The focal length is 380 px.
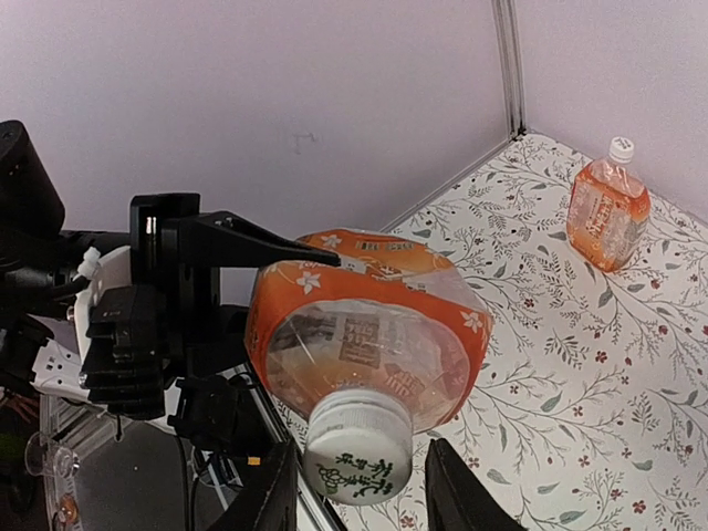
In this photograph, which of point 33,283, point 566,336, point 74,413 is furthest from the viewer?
point 74,413

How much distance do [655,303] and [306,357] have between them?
0.52m

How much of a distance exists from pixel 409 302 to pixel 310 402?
5.2 centimetres

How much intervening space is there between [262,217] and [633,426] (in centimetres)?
59.3

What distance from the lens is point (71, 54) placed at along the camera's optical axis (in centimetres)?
30.1

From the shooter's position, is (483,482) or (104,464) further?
(104,464)

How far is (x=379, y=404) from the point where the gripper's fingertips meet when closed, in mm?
16

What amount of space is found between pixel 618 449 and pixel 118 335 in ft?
1.58

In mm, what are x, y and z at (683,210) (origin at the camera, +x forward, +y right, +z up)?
(471, 560, 90)

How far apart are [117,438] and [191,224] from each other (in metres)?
0.63

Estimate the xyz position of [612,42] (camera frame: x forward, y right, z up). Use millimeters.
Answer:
(430, 407, 350)

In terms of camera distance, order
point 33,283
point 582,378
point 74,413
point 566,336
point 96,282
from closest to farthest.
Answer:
1. point 96,282
2. point 33,283
3. point 582,378
4. point 566,336
5. point 74,413

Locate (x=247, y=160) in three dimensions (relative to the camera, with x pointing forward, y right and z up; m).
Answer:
(0.509, -0.155, 0.146)

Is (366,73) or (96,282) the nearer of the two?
(96,282)

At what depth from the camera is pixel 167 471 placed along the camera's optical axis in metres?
0.48

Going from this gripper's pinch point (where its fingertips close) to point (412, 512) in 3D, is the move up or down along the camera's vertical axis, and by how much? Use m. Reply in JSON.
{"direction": "down", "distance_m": 0.236}

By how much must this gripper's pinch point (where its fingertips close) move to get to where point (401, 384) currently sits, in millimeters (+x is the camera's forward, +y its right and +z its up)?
(26, 13, 12)

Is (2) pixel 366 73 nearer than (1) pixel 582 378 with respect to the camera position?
No

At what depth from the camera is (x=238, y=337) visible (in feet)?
0.59

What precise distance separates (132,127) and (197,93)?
9.4cm

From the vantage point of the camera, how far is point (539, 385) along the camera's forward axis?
1.352 ft

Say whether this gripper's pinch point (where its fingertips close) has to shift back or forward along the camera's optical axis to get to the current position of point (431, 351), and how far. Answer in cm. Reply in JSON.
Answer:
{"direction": "forward", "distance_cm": 3.3}

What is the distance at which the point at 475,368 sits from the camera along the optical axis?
138 mm

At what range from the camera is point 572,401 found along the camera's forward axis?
38.5 cm

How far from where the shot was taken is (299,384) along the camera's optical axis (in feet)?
0.44

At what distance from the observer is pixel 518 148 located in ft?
2.25

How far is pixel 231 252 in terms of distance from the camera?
0.547 ft
